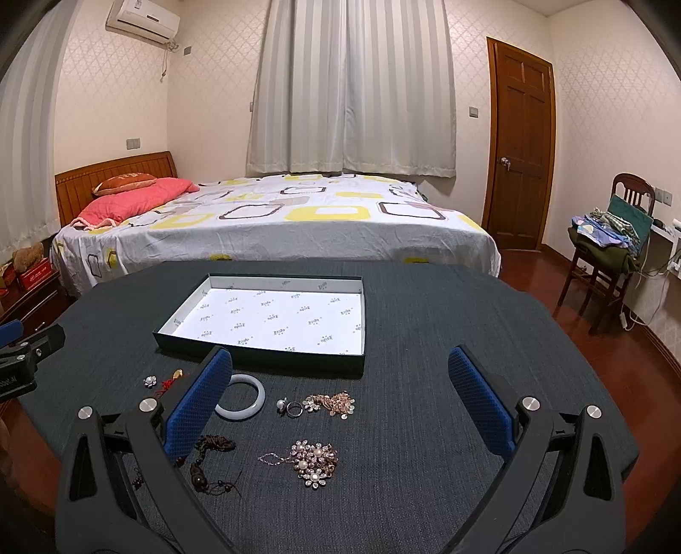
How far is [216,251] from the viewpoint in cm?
73.1

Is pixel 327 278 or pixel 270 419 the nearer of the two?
pixel 270 419

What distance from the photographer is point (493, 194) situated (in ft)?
6.359

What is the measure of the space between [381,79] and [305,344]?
2.003 m

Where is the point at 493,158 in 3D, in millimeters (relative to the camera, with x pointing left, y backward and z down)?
(-1311, -1801, -989)

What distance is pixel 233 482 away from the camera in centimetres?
17.8

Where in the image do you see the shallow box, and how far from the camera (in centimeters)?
(271,353), 31.9 centimeters

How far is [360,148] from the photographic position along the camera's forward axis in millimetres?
1828

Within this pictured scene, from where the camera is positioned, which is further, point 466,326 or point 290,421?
point 466,326

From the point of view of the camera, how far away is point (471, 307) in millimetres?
459

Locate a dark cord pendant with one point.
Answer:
(198,479)

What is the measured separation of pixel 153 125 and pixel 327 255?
2.233m

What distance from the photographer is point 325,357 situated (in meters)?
0.313

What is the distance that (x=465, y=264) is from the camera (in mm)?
707

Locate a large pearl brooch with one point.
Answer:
(313, 463)

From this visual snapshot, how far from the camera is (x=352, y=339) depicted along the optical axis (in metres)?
0.383

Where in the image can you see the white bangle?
(243, 397)

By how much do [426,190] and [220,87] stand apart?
2.000m

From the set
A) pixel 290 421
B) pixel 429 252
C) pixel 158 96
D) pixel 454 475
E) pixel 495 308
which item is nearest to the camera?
pixel 454 475

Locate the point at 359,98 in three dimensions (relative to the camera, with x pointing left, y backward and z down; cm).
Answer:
(-13.9, -164.8, -131.7)

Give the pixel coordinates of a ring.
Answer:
(292, 409)

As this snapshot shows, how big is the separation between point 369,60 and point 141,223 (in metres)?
1.874
